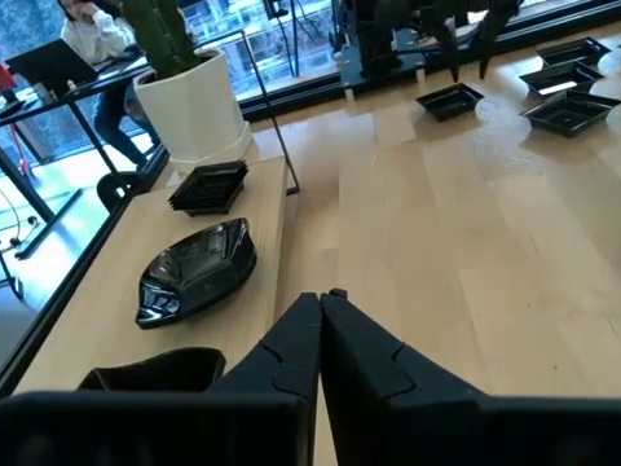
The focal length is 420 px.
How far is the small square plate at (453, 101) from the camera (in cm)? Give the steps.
Physical size: about 6.4 cm
Edge pixels: (427, 110), (477, 92)
Apparent size = sqrt((477 - 427)^2 + (110 - 92)^2) = 53 px
Depth = focal length * physical size / apparent size = 420 * 6.4 / 53 = 50.7 cm
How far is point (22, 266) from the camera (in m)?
2.337
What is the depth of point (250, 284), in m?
0.322
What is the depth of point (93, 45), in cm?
191.1
